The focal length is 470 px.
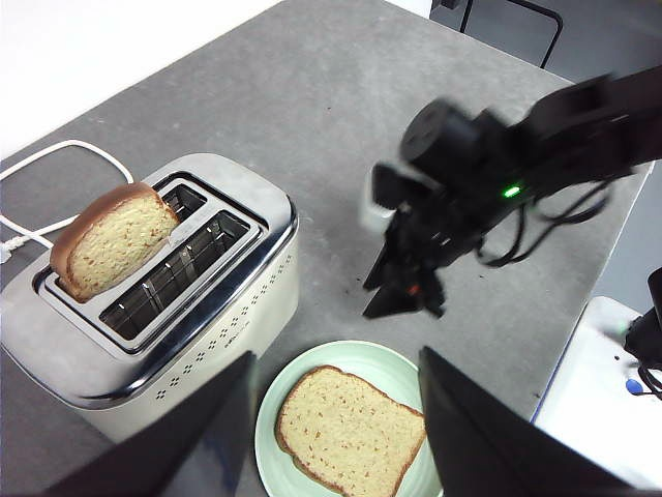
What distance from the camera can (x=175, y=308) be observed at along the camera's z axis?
375mm

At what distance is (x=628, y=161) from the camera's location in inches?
12.65

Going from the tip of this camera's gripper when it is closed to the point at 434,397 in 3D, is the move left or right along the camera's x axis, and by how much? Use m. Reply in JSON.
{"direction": "right", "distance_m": 0.020}

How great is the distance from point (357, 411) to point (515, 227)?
0.376 meters

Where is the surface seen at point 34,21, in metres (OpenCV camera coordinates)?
(-0.418, -0.313, 0.644)

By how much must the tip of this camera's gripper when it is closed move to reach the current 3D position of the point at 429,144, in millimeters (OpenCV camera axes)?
(64, -104, 213)

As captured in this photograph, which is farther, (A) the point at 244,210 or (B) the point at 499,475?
(A) the point at 244,210

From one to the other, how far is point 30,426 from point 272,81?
651 millimetres

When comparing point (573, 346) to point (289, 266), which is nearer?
point (289, 266)

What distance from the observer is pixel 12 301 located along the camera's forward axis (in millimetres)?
369

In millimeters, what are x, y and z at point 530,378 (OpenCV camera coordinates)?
(226, 153, 558)

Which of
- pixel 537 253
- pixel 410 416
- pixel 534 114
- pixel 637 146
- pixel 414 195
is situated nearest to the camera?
pixel 637 146

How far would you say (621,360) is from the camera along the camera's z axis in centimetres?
57.6

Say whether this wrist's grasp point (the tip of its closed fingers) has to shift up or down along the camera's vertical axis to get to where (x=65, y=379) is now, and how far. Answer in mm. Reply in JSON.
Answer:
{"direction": "down", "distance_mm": 64}

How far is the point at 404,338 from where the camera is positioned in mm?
579

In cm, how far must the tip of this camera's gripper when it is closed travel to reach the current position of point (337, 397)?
40.1

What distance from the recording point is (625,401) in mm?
546

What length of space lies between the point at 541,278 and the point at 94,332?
545 mm

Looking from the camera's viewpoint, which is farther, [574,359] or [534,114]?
[574,359]

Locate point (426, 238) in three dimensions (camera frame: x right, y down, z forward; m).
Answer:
(0.076, -0.009, 0.405)

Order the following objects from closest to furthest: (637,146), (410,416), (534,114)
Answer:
1. (637,146)
2. (534,114)
3. (410,416)

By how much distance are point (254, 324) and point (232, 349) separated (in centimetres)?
3.3

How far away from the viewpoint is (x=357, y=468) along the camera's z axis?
457mm

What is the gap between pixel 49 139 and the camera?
0.736m

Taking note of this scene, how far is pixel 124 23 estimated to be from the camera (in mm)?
764

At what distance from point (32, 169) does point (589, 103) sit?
72.5 centimetres

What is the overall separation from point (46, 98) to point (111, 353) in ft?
1.810
